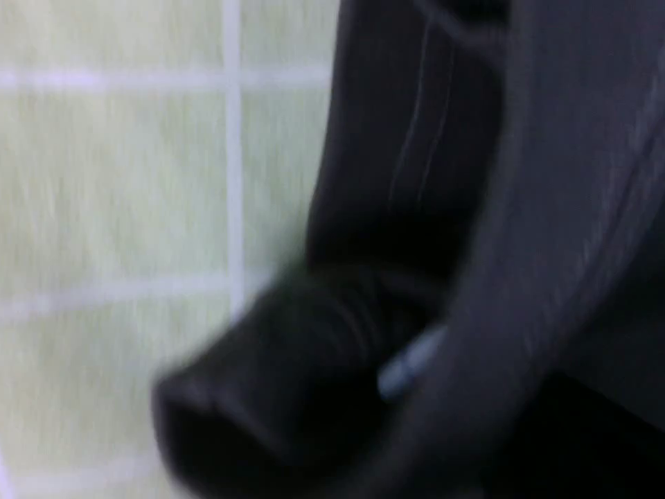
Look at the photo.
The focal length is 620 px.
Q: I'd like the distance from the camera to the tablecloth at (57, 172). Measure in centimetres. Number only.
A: 9.5
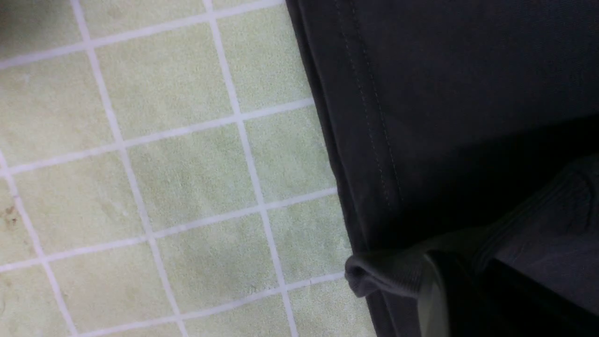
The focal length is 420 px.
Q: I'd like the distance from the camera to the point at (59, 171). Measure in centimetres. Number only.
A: 16.9
